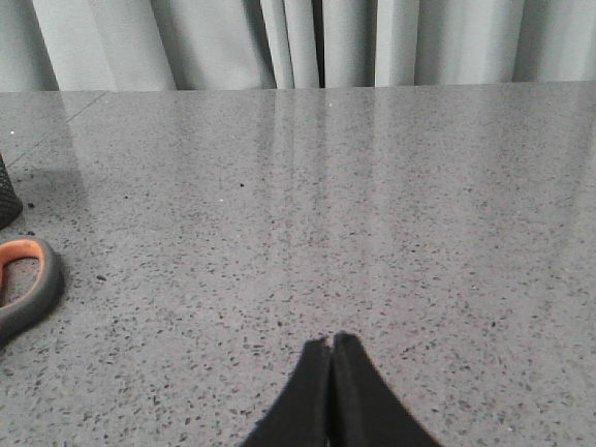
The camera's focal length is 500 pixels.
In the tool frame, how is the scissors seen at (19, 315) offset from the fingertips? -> 13.6 cm left, 3.8 cm down, 9.9 cm forward
